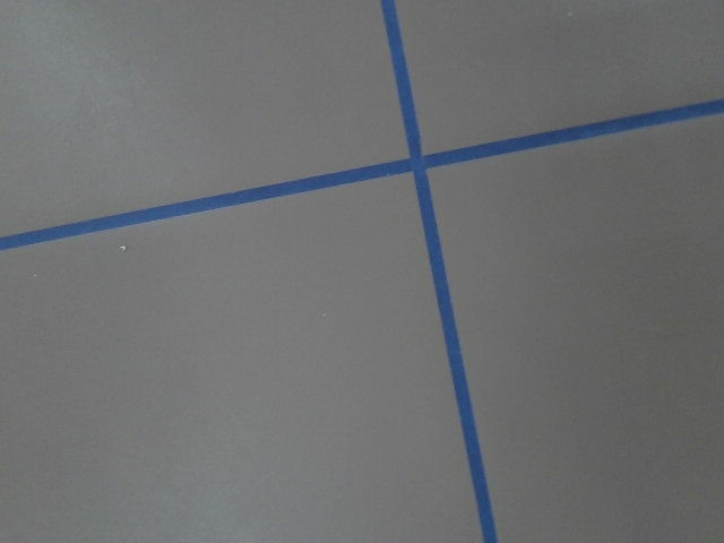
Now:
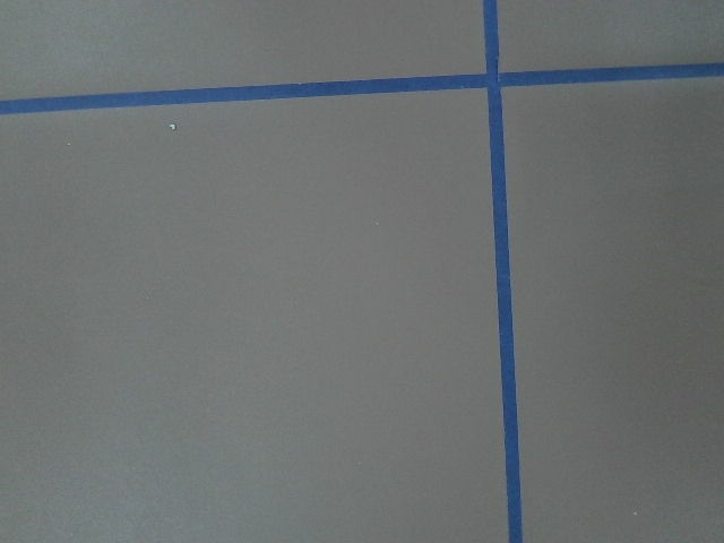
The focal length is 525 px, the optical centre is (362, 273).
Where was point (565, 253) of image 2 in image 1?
[510, 321]
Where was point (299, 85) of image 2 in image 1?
[234, 193]
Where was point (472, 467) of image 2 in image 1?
[448, 541]
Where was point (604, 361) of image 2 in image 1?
[565, 422]
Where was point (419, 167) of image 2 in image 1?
[357, 256]
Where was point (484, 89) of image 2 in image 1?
[411, 173]
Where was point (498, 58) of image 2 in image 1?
[420, 141]
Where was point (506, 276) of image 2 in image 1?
[456, 350]
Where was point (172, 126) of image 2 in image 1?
[122, 247]
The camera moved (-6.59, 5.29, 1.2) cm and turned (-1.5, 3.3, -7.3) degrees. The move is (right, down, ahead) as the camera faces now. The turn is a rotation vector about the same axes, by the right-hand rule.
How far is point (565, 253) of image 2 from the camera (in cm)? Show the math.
Match in image 1: (510, 321)
Lens distortion: small
With the camera's turn undone = (510, 321) rotated by (1.5, -3.3, 7.3) degrees = (471, 323)
Parallax in x = 471 - 565 = -94 px
Pixels from centre = 471 - 362 = 109 px
Depth = (focal length · move right - pixels from centre · move ahead) / parallax = (525 · (-6.59) - 109 · 1.2) / (-94) = (-3459.75 - 130.8) / (-94) = -3590.55 / (-94) = 38.2 cm
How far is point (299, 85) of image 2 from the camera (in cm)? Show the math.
Match in image 1: (234, 193)
Lens distortion: small
With the camera's turn undone = (234, 193) rotated by (1.5, -3.3, 7.3) degrees = (213, 160)
Parallax in x = 213 - 299 = -86 px
Pixels from centre = 213 - 362 = -149 px
Depth = (focal length · move right - pixels from centre · move ahead) / parallax = (525 · (-6.59) - (-149) · 1.2) / (-86) = (-3459.75 - (-178.8)) / (-86) = -3280.95 / (-86) = 38.2 cm
